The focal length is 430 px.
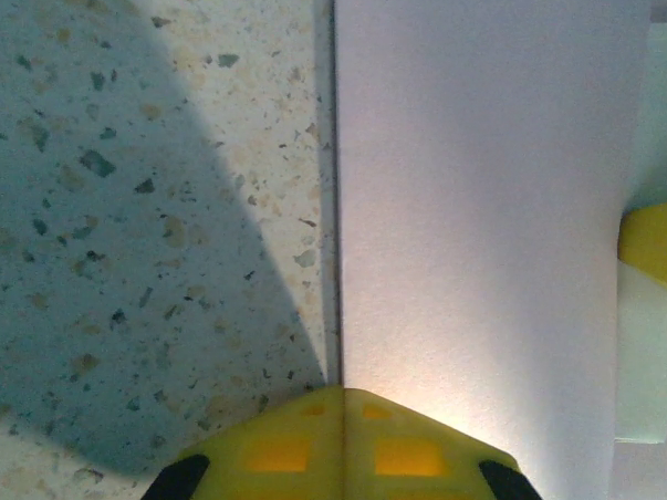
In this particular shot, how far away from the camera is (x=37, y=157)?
6.4 centimetres

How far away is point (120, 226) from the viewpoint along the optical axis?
7.0cm

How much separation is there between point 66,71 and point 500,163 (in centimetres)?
9.2

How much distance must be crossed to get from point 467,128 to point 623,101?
6.0 cm

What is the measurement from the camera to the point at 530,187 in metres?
0.112

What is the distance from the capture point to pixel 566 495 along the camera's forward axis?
0.136m

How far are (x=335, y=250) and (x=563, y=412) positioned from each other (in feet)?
0.310

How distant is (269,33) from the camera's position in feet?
0.257

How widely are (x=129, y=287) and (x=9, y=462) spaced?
0.032m

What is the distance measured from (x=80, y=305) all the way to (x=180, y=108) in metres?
0.036

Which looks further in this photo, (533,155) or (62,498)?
(533,155)

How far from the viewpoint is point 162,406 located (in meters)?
0.076

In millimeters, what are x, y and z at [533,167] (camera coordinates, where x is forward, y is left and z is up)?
(112, -53, 22)

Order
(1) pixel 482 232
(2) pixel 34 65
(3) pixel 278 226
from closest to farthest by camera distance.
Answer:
(2) pixel 34 65, (3) pixel 278 226, (1) pixel 482 232

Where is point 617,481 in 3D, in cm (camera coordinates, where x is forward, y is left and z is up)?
(14.9, -10.1, -8.2)

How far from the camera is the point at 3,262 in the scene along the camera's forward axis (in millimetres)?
63

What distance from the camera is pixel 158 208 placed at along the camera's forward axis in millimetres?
73

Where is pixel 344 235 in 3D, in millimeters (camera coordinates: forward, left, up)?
(90, -2, 3)

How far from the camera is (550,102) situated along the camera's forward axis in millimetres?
112

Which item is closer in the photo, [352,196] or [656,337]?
[352,196]

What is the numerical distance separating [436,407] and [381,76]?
0.257ft

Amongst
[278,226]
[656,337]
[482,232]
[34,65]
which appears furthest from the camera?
[656,337]
